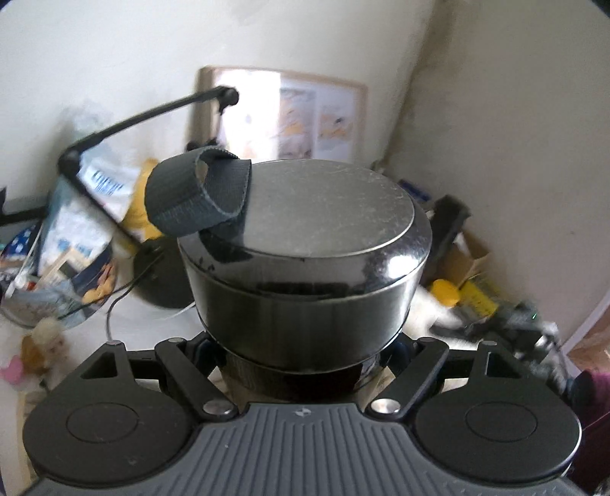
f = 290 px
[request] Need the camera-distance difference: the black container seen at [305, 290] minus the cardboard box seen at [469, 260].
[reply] -45 cm.
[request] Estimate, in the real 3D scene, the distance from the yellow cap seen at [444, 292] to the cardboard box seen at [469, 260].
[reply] 9 cm.
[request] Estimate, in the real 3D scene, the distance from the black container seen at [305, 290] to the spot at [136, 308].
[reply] 41 cm.
